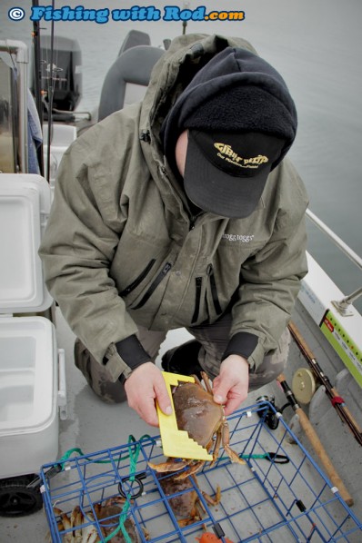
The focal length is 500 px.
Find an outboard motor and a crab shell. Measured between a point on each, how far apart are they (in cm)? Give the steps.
Outboard motor: at (61, 74), depth ≈ 301.8 cm
Crab shell: at (199, 424), depth ≈ 105.6 cm
Gap across the image ≈ 168.3 cm
Depth gap = 301.8 - 105.6 = 196.2 cm
Total distance = sqrt(gap across the image^2 + depth gap^2) = sqrt(168.3^2 + 196.2^2) = 258.5 cm
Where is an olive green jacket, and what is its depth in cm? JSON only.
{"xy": [159, 239], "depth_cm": 111.6}
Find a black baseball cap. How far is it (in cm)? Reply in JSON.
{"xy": [232, 131], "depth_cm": 86.5}
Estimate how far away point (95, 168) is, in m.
1.045
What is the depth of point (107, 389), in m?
1.427
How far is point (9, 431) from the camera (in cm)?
103.7
